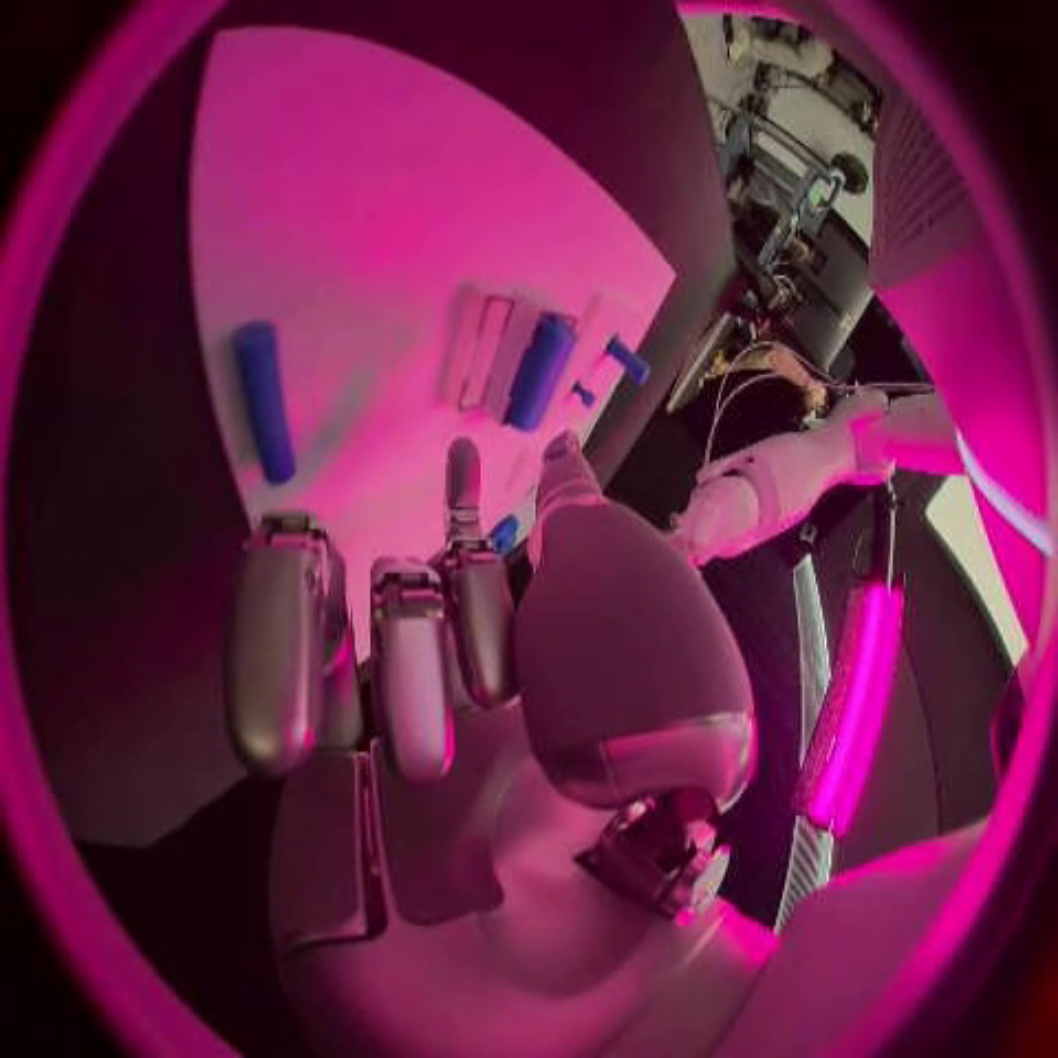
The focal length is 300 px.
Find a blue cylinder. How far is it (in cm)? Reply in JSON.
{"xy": [541, 364], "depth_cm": 16.0}
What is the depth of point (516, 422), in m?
0.19
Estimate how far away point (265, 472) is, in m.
0.09
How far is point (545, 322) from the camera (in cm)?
14.5
